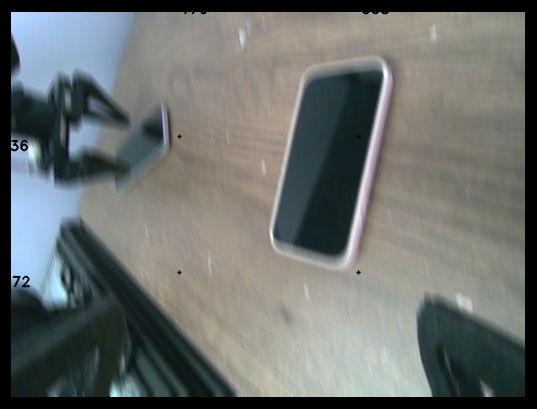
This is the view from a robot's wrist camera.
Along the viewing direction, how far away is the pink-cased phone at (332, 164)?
0.234 metres
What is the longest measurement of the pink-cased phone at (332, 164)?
0.152 metres
